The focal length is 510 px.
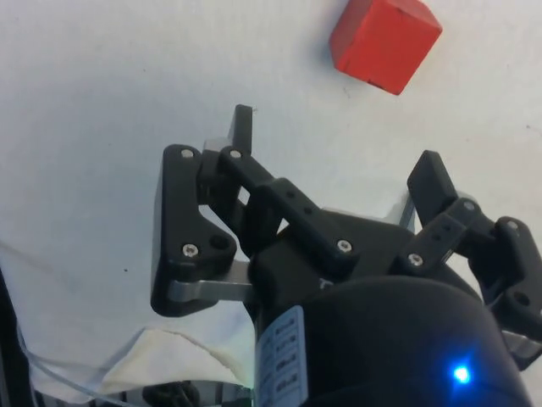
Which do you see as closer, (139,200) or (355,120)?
(355,120)

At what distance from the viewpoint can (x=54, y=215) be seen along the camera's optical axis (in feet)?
1.539

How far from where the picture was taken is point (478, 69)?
0.386m

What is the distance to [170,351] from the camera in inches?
22.60

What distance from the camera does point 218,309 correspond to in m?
0.546

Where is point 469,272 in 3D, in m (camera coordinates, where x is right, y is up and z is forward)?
(0.196, -0.060, 0.517)

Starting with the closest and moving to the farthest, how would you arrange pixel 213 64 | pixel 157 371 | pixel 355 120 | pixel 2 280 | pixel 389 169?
pixel 213 64, pixel 355 120, pixel 389 169, pixel 2 280, pixel 157 371

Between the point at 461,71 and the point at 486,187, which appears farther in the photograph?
the point at 486,187

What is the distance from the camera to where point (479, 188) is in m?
0.454

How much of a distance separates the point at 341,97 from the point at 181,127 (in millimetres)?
129

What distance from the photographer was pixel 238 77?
38.8cm

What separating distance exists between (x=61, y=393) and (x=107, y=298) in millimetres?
182

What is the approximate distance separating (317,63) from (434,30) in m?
0.093

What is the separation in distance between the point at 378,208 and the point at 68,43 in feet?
0.936

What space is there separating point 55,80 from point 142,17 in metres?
0.086

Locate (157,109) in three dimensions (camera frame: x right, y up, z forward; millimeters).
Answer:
(-90, 80, 404)

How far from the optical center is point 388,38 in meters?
0.318

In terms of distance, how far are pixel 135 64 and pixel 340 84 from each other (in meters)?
0.152

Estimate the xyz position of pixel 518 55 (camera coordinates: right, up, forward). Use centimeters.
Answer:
(18.0, 11.5, 38.0)

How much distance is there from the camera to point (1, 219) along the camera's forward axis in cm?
47.1

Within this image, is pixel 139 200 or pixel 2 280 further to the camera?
pixel 2 280

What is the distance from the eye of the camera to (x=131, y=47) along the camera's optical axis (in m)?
0.373

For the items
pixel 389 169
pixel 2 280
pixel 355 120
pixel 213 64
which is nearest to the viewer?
pixel 213 64
